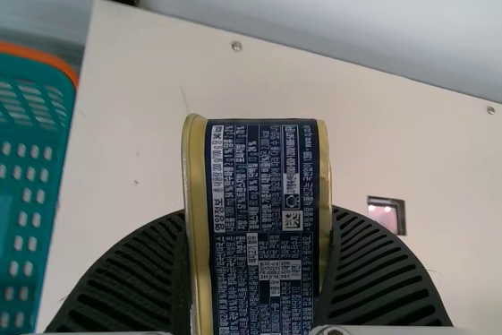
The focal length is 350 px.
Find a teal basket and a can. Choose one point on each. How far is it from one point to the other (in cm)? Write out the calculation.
Teal basket: at (37, 91), depth ≈ 47.0 cm
Can: at (257, 193), depth ≈ 11.3 cm
Offset across the image ≈ 36.4 cm
Depth offset = 47.0 − 11.3 = 35.7 cm
Total distance = √(offset across the image² + depth offset²) = √(36.4² + 35.7²) = 51.0 cm
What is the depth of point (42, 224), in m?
0.539
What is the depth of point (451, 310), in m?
0.505
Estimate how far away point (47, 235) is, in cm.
53.7
